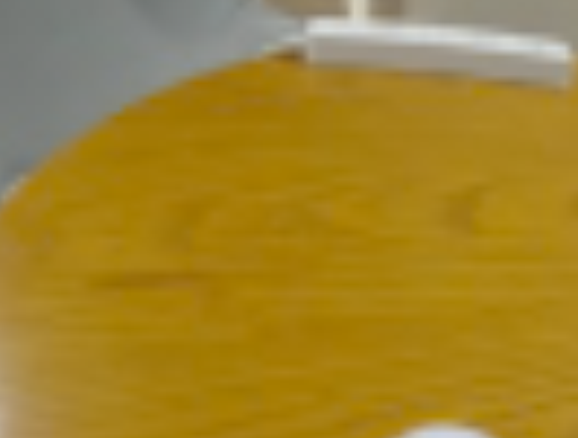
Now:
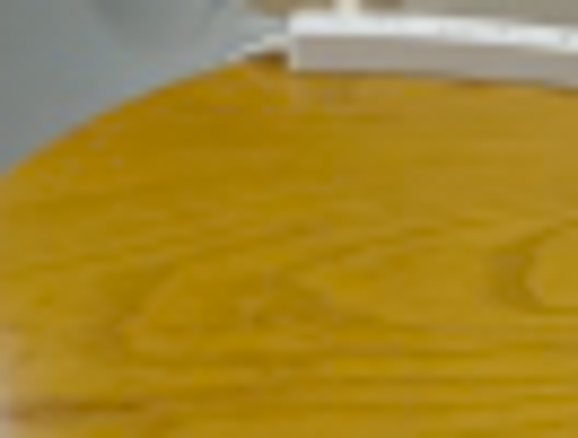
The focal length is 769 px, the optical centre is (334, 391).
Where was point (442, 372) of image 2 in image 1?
[409, 268]
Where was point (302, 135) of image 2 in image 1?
[317, 114]
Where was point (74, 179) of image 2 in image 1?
[147, 138]
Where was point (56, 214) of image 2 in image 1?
[136, 162]
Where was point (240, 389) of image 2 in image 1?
[274, 273]
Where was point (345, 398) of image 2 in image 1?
[344, 280]
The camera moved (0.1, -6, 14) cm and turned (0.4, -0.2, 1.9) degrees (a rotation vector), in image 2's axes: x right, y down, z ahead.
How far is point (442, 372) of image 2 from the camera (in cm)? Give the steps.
In image 1: (409, 268)
Lens distortion: small
Corrected for the turn = (409, 268) rotated by (-0.4, 0.2, -1.9) degrees = (408, 271)
Parallax in y = 271 − 372 = -101 px
Pixels from centre = 271 − 391 = -120 px
Depth = (focal length × move down − pixels from centre × move ahead) ÷ parallax = (769 × (-6) − (-120) × 14) ÷ (-101) = (-4614 − (-1680)) ÷ (-101) = -2934 ÷ (-101) = 29.0 cm
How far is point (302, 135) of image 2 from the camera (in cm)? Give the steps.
In image 1: (317, 114)
Lens distortion: too large to triangulate
Estimated depth ≈ 42.0 cm
